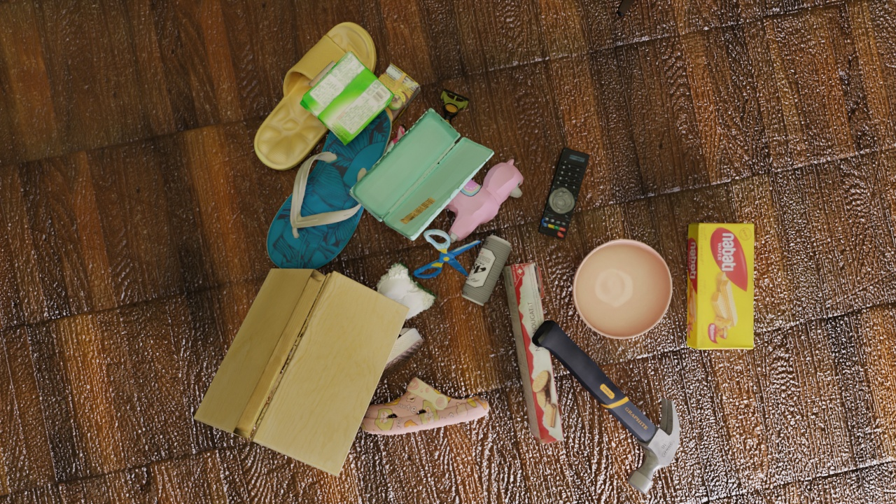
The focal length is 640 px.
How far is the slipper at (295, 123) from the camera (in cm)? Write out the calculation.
Edge pixels: (363, 28), (261, 162)
Physical size across the line of sight: about 25.8 cm
Size in pixels = sqrt((363 - 261)^2 + (162 - 28)^2) = 168 px
Depth = focal length * physical size / size in pixels = 640 * 25.8 / 168 = 98.3 cm
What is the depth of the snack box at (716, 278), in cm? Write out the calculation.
Edge pixels: (720, 224), (720, 349)
Physical size across the line of sight: about 19.9 cm
Size in pixels = 349 - 224 = 125 px
Depth = focal length * physical size / size in pixels = 640 * 19.9 / 125 = 101.9 cm
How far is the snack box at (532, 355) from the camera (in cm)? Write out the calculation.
Edge pixels: (518, 263), (549, 442)
Physical size across the line of sight: about 28.0 cm
Size in pixels = sqrt((549 - 518)^2 + (442 - 263)^2) = 182 px
Depth = focal length * physical size / size in pixels = 640 * 28.0 / 182 = 98.5 cm
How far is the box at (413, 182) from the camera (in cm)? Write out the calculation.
Edge pixels: (458, 132), (377, 220)
Physical size across the line of sight: about 17.7 cm
Size in pixels = sqrt((458 - 377)^2 + (220 - 132)^2) = 120 px
Depth = focal length * physical size / size in pixels = 640 * 17.7 / 120 = 94.4 cm
